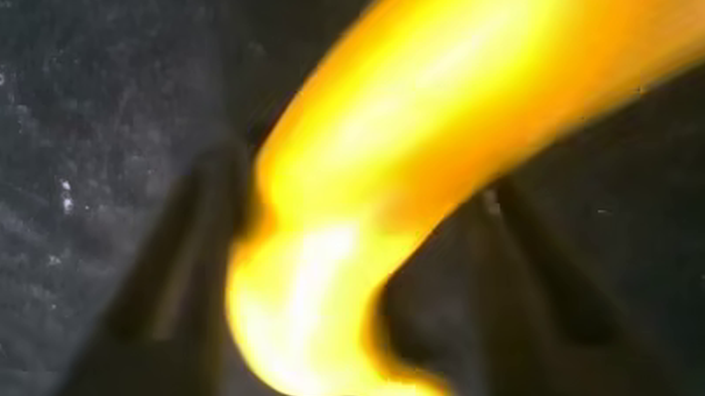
Input: Is the spot at (565, 65) farther from the camera than the spot at (318, 256)?
Output: no
Input: Does the camera see the spot at (251, 319) from a shorter distance than the banana @ (444, 183)?
Output: no
Input: Estimate the distance from the camera to the spot at (71, 393). [cm] Digits only.
Output: 7.9
Input: How far from the camera would you say the spot at (676, 347) is? [cm] Digits only.
Output: 17.5
Input: Tell me how far into the scene the spot at (263, 69) sits, measured from the camera. [cm] Digits only.
Output: 11.7
Input: the depth at the spot at (514, 102)? [cm] Digits only.
Output: 10.0
Input: Estimate, in the real 3D scene, the distance from the banana @ (444, 183) to the spot at (263, 69). [cm] Digits only.
Output: 4.4
